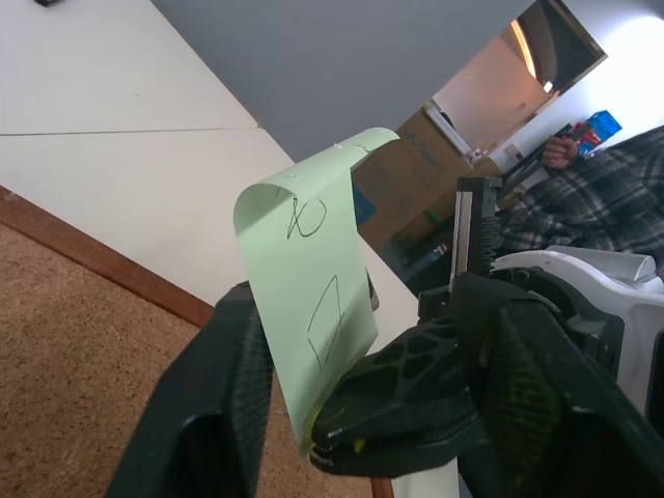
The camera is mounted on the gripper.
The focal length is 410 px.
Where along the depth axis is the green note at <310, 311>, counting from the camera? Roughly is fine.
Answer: 4 in.
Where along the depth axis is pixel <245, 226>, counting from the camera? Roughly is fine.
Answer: 3 in.
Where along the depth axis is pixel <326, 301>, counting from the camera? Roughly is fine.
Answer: 4 in.
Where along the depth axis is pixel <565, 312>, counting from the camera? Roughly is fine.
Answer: 5 in.
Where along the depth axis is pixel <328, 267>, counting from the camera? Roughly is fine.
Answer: 4 in.
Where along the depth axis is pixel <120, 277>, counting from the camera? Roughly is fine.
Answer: 8 in.
